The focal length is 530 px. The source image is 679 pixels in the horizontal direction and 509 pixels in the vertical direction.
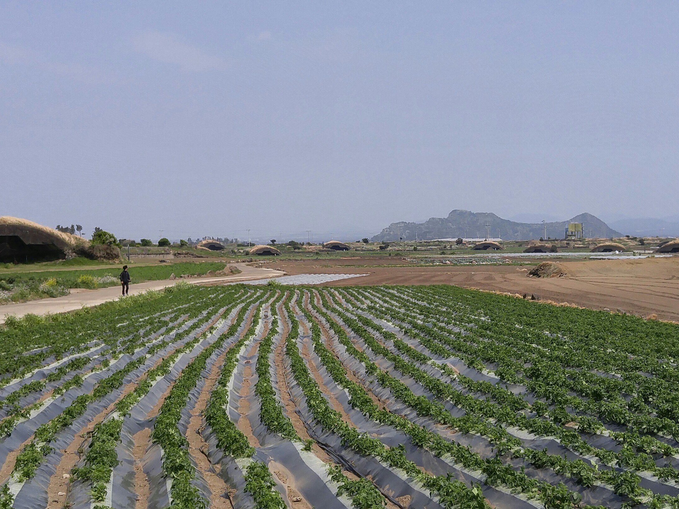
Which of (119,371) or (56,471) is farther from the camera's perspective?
(119,371)

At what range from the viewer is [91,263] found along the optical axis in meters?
64.6

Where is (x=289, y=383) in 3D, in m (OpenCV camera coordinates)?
(-1.31, 3.35, 13.81)

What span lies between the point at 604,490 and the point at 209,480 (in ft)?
17.6

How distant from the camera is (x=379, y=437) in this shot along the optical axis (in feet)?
30.3

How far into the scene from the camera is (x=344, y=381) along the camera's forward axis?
12.9m

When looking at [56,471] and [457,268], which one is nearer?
[56,471]

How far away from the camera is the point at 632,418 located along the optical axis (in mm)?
8750

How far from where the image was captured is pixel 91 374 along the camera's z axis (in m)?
13.7

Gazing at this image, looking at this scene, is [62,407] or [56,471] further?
[62,407]

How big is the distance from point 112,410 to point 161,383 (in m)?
2.28

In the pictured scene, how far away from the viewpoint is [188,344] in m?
18.1

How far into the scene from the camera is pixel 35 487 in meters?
7.27

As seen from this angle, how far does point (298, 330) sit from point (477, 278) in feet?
118

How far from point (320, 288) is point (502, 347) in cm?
3273

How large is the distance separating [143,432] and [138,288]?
3557 centimetres

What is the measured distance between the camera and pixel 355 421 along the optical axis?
1055 centimetres

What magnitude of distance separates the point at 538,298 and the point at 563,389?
84.8ft

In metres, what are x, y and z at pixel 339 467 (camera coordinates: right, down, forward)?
(-0.01, 3.02, 7.55)

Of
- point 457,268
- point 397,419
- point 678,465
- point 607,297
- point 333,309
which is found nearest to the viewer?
point 678,465

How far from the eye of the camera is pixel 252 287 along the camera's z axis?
4666cm

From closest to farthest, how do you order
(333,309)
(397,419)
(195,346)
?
1. (397,419)
2. (195,346)
3. (333,309)

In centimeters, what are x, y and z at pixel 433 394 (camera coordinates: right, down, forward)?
(210, 314, 1195)
